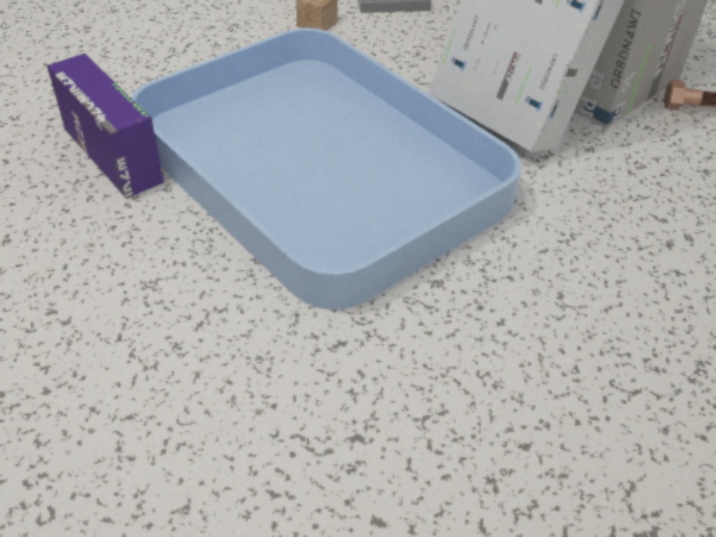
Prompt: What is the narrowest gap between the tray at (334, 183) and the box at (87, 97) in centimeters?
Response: 0.6

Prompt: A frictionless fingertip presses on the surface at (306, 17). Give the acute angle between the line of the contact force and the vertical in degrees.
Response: 90

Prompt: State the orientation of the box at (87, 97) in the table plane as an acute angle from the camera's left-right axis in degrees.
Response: 52

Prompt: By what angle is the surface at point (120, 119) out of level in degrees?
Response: 1

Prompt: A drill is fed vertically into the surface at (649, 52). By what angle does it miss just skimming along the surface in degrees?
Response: 0

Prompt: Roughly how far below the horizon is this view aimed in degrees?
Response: 45

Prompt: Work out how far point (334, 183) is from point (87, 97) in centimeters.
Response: 16.3

